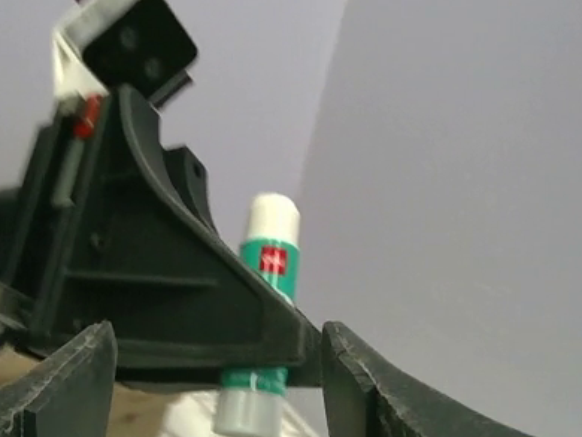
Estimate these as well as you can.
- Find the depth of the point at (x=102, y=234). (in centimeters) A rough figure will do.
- Maybe 20 centimeters.
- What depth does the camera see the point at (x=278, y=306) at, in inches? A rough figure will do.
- Maybe 7 inches.
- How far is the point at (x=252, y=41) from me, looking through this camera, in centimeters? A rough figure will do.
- Approximately 76 centimeters.
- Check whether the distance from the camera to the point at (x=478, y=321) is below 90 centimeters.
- yes
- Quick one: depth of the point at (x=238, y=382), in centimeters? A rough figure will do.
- It's about 17 centimeters away.
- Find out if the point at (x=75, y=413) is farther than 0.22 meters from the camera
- no
